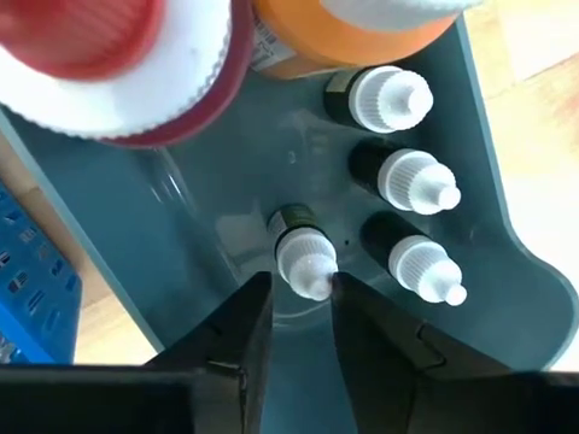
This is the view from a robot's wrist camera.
**Consider two claims. First: the orange bottle at [344, 29] is farther from the lens than the small dark bottle at [294, 227]. Second: the small dark bottle at [294, 227] is farther from the lens than the orange bottle at [344, 29]. Which one is wrong, the first claim or the second claim? Format: JSON**
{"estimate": "the first claim"}

**To start with the leftmost of the two items in the image, which should the arm pick up, the red-lidded jar at [104, 60] or the orange bottle at [344, 29]? Format: JSON**
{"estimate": "the red-lidded jar"}

**Is there more horizontal room between the red-lidded jar at [104, 60] and the right edge of the photo than between it and the left edge? Format: JSON**
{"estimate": "yes"}

**If this were one lens of a stereo pair, which would show the smaller disparity between left and right images: the orange bottle at [344, 29] or the small dark bottle at [294, 227]? Format: JSON**
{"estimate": "the small dark bottle"}

